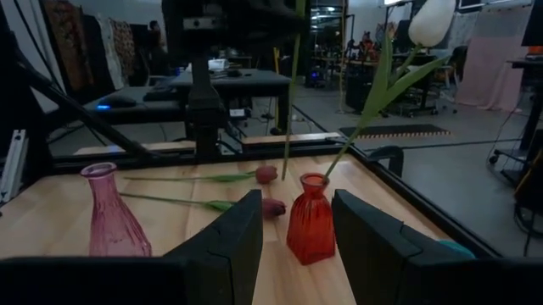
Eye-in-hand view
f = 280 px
Measured left/right from the fingertips, the red vase at 310,229 sits 3.5 centimetres to the right.
Counting only the direction the gripper points, the red vase at 310,229 is ahead of the jaw tips by 19.7 centimetres.
